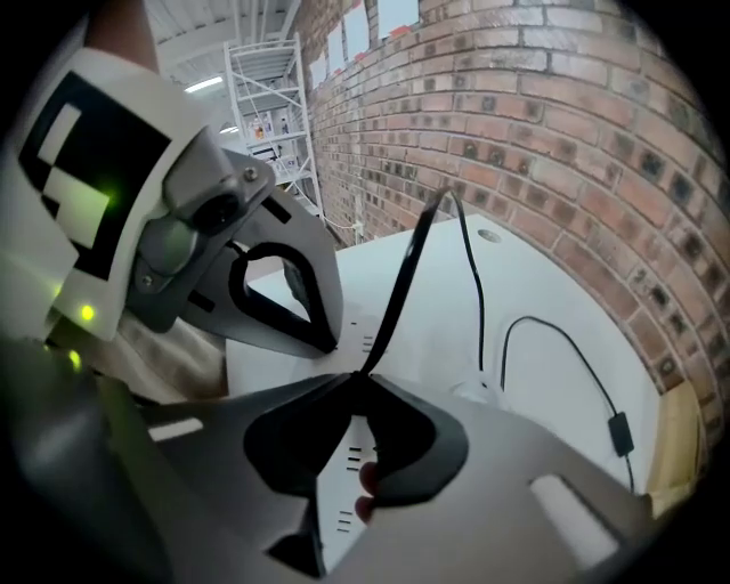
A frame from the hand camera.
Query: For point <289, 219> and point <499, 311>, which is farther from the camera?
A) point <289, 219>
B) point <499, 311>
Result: B
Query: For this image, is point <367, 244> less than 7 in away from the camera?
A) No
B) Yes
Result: A
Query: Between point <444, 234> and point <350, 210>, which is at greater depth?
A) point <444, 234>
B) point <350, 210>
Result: B
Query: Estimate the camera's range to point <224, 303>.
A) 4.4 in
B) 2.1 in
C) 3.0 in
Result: C
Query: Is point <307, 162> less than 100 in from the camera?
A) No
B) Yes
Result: B
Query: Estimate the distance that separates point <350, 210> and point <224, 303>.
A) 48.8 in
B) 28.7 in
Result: A
